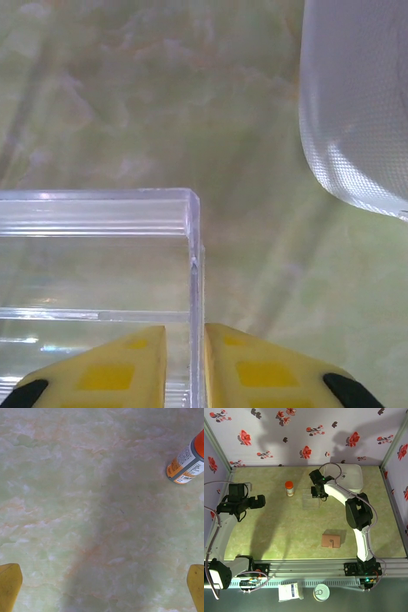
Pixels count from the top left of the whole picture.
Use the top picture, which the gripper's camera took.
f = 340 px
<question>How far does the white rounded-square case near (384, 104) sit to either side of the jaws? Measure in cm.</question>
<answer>5.0 to the right</answer>
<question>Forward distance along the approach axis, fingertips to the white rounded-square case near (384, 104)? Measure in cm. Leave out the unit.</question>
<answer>1.8</answer>
